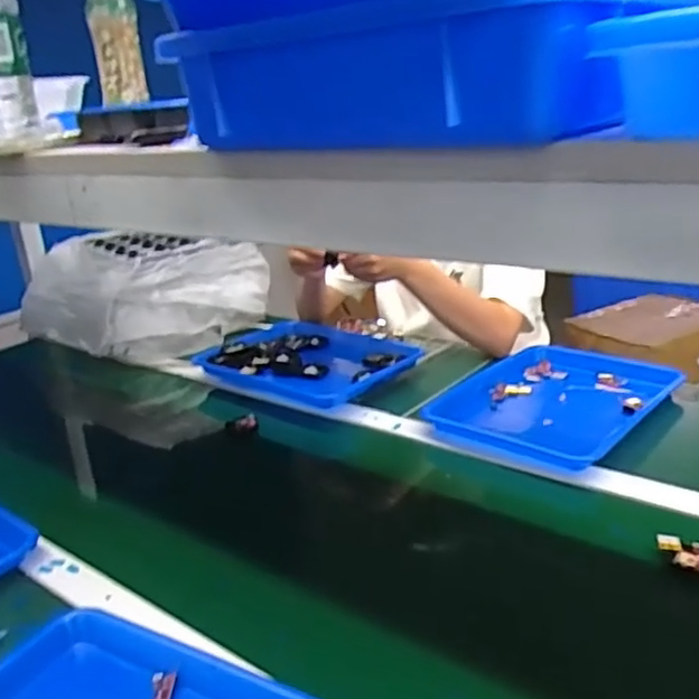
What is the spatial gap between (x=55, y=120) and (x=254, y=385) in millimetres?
507

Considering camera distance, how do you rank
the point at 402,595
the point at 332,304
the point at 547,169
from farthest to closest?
the point at 332,304
the point at 402,595
the point at 547,169

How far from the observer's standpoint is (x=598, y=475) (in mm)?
792

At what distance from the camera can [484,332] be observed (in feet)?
3.624

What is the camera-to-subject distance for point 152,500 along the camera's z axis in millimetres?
1303

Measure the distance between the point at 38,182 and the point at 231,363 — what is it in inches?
24.19

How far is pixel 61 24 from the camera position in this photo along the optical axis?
2.832 feet

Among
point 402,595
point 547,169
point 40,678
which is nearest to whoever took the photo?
point 547,169

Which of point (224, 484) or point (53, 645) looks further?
point (224, 484)

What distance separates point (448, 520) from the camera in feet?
3.765

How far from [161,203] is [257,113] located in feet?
0.380

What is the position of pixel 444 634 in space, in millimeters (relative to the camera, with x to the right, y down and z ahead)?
(141, 425, 1072)

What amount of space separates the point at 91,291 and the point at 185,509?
0.444 meters

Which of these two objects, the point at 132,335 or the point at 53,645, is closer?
the point at 53,645

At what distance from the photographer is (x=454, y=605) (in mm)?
1091

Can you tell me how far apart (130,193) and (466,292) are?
0.716 meters

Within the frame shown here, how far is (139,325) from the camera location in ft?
4.022

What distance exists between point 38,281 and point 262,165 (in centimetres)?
106.6

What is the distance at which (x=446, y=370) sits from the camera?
111.3 centimetres

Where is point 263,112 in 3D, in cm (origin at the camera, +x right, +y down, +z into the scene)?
(-4.5, -12.5, 36.8)

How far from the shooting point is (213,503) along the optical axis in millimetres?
1368

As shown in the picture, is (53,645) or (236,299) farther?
(236,299)

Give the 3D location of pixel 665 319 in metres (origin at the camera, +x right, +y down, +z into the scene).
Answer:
(1.022, -0.097, 2.284)
